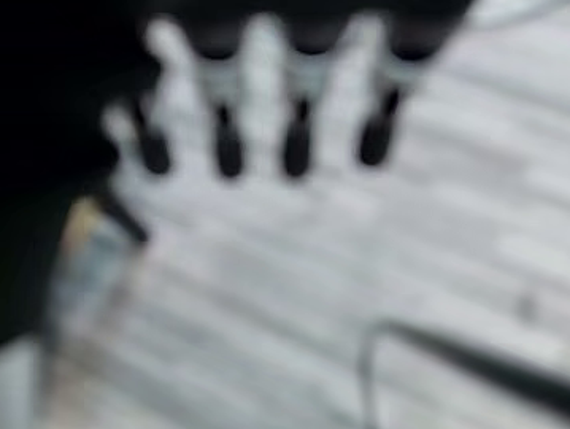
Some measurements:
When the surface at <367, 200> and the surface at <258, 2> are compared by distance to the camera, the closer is the surface at <258, 2>.
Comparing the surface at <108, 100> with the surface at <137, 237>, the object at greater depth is the surface at <137, 237>.
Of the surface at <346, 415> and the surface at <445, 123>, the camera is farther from the surface at <445, 123>.
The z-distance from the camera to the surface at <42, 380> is 59.2 centimeters.
